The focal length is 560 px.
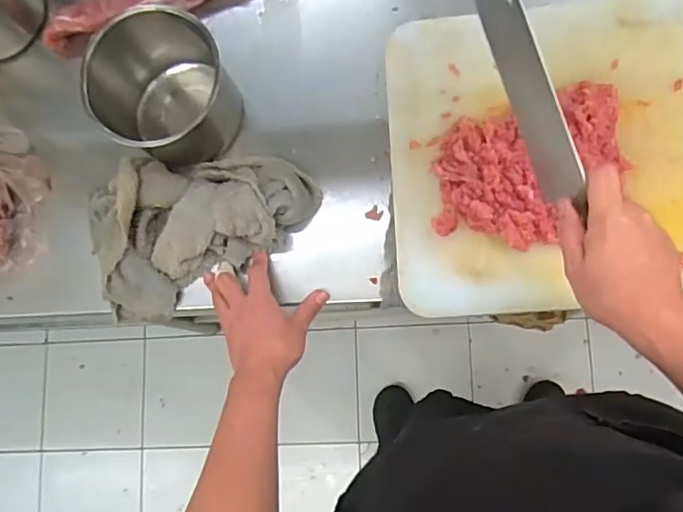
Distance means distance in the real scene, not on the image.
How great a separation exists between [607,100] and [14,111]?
80.1cm

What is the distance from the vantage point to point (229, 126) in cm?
70.6

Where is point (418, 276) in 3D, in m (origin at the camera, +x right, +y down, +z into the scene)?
(0.086, 0.024, 0.618)

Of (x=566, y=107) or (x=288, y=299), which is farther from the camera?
(x=288, y=299)

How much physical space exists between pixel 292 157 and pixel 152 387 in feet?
3.605

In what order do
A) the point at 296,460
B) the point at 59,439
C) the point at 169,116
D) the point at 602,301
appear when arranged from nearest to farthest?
the point at 602,301
the point at 169,116
the point at 296,460
the point at 59,439

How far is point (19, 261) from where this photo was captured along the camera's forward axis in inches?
29.12

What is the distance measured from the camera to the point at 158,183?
0.689 metres

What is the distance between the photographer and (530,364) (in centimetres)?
136.5

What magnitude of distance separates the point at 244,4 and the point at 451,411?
2.024ft

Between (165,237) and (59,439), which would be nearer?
(165,237)

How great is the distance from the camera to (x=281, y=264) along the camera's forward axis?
680mm

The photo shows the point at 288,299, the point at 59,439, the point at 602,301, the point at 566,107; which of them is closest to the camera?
the point at 602,301

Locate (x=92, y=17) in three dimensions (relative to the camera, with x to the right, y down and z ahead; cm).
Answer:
(-31.4, -30.0, 75.7)

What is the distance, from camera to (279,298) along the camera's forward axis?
2.227ft

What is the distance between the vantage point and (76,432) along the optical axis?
1.583 metres

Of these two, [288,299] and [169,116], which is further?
[169,116]

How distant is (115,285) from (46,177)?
191mm

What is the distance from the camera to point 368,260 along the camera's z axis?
656mm

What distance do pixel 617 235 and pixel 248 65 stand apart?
507 mm

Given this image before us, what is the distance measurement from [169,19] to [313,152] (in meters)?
0.205

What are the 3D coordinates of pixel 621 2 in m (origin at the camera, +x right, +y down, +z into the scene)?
(0.315, -0.282, 0.634)

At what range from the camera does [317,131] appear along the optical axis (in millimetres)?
698
